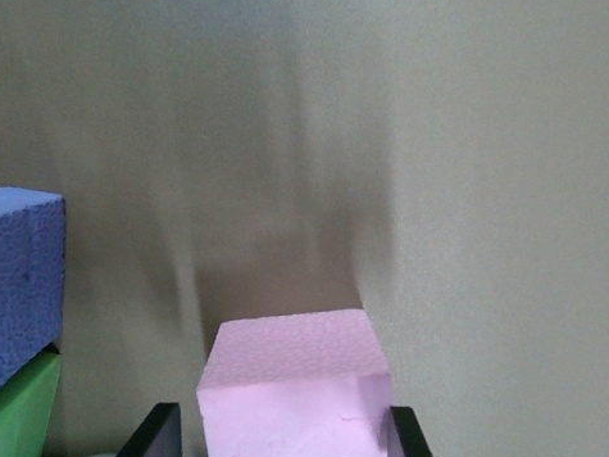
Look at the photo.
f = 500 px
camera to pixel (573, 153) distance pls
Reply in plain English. Around 197mm.
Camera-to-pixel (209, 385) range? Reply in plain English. The depth is 150mm.
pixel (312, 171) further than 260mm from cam Nope.
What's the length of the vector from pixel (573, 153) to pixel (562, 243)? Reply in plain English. roughly 37mm
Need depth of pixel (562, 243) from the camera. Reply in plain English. 204mm, roughly.
